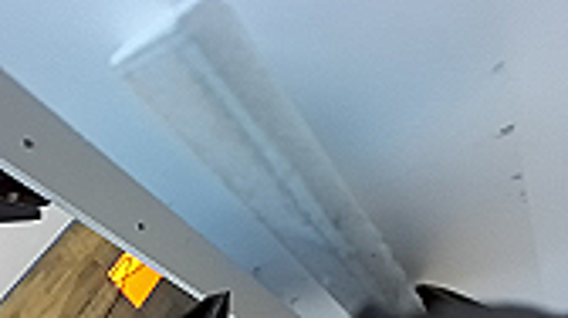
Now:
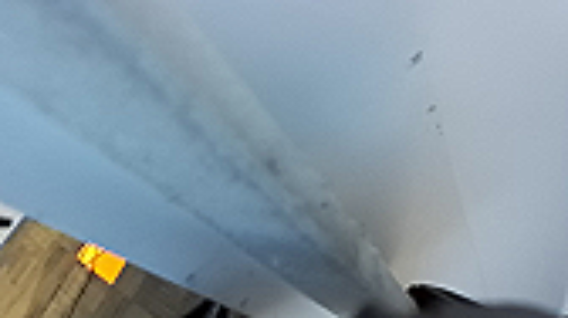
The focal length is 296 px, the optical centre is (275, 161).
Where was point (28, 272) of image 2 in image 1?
[62, 283]
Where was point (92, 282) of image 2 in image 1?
[119, 303]
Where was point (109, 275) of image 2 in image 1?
[137, 298]
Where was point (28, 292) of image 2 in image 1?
[59, 304]
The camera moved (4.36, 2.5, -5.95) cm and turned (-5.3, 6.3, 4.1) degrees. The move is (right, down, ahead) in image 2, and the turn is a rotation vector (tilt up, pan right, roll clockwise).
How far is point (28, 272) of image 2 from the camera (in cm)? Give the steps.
In image 1: (62, 283)
Lens distortion: small
With the camera's turn undone = (62, 283) rotated by (5.3, -6.3, -4.1) degrees = (27, 278)
Parallax in y = 278 - 272 = 6 px, too small to triangulate
Depth by eye ≈ 232.9 cm
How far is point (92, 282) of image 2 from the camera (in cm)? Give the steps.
In image 1: (119, 303)
Lens distortion: small
With the camera's turn undone = (119, 303) rotated by (5.3, -6.3, -4.1) degrees = (93, 290)
Parallax in y = 290 - 282 = 8 px, too small to triangulate
Depth by eye ≈ 182.8 cm
